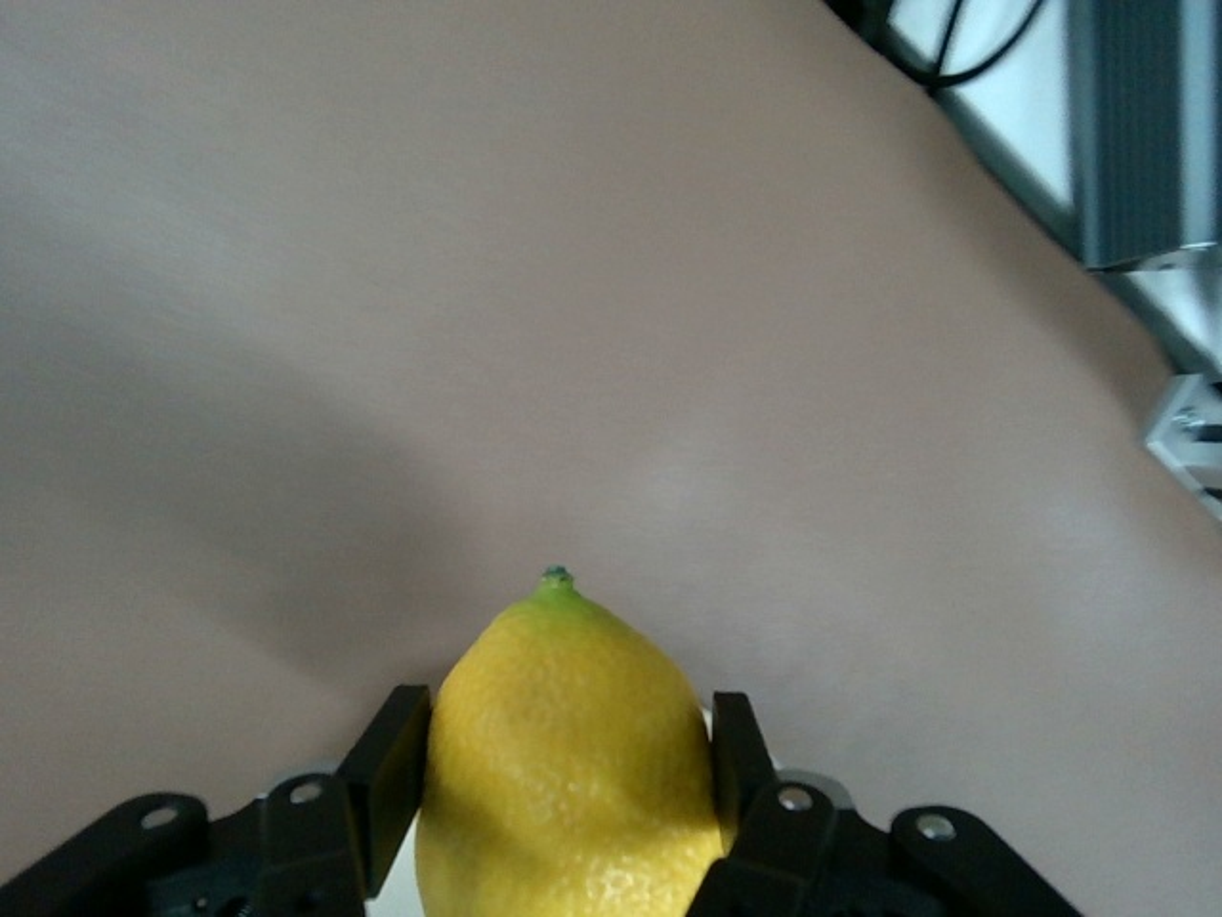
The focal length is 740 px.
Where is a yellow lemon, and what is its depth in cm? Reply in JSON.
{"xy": [566, 763], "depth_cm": 12.4}
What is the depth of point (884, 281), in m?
0.302
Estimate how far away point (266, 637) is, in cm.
25.5
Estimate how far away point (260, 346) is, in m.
0.249
